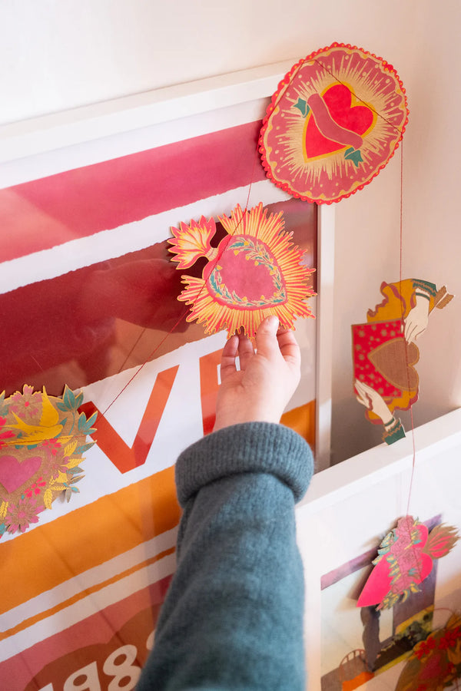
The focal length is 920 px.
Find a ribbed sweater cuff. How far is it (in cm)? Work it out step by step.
Pixel: (245, 457)
Edges: (176, 465), (310, 451)
Size in the image = √((310 - 176)² + (465 - 451)²) = 135 px
True size ≈ 10.4 cm
Depth = focal length · true size / size in the image = 920 · 10.4 / 135 = 70.9 cm
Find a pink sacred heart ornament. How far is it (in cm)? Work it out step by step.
Pixel: (333, 123)
Edges: (288, 192), (377, 58)
Size in the image = √((377 - 288)² + (192 - 58)²) = 161 px
True size ≈ 14.6 cm
Depth = focal length · true size / size in the image = 920 · 14.6 / 161 = 83.4 cm
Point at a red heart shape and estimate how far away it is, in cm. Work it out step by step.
Pixel: (386, 576)
Edges: (357, 604), (427, 534)
Size in the image = √((427 - 357)² + (604 - 534)²) = 99 px
True size ≈ 11.0 cm
Depth = focal length · true size / size in the image = 920 · 11.0 / 99 = 102.2 cm
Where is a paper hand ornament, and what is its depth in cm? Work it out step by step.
Pixel: (393, 351)
Edges: (383, 438), (410, 279)
Size in the image = √((410 - 383)² + (438 - 279)²) = 161 px
True size ≈ 16.9 cm
Depth = focal length · true size / size in the image = 920 · 16.9 / 161 = 96.6 cm
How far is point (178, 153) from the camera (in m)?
0.79
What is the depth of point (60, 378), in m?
0.81
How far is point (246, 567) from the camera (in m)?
0.65
